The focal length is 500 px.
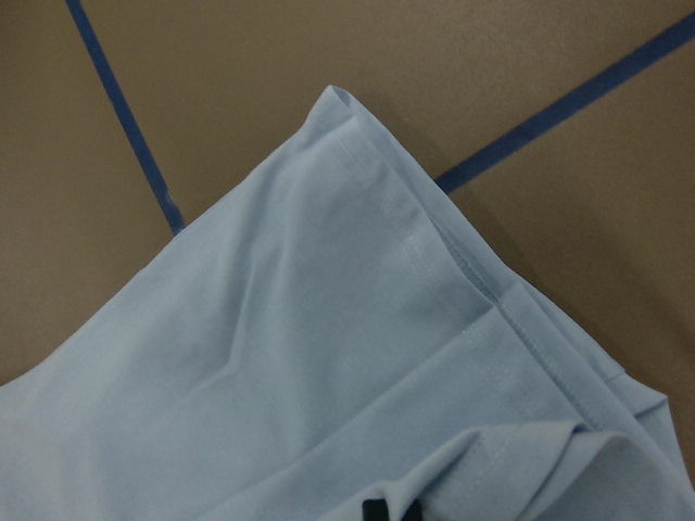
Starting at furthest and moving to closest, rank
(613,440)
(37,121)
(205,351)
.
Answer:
(37,121)
(205,351)
(613,440)

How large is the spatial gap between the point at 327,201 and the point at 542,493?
0.529 feet

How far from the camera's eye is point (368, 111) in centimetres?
25.7

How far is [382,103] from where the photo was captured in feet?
0.85

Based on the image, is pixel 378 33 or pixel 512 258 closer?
pixel 512 258

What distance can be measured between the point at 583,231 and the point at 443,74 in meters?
0.10

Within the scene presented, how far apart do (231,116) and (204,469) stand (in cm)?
19.7

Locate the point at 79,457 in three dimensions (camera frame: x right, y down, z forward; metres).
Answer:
(-0.160, 0.118, 0.298)

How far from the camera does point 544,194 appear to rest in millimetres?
229

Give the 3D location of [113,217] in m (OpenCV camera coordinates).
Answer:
(-0.146, -0.026, 0.311)

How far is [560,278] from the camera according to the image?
0.22m

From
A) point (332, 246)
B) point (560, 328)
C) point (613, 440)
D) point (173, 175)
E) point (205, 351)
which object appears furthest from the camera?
point (173, 175)

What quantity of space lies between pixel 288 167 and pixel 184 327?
0.351ft

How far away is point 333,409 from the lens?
0.818ft

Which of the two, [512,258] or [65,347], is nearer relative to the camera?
[512,258]

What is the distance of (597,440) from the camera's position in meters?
0.19

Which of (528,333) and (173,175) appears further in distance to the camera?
(173,175)

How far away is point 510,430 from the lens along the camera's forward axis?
0.634ft

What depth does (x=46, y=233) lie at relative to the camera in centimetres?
32.8

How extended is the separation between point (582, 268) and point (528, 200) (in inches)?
1.52

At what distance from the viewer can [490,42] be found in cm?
24.4

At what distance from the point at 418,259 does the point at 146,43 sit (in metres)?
0.22

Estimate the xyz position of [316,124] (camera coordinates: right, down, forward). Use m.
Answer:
(-0.017, -0.071, 0.265)
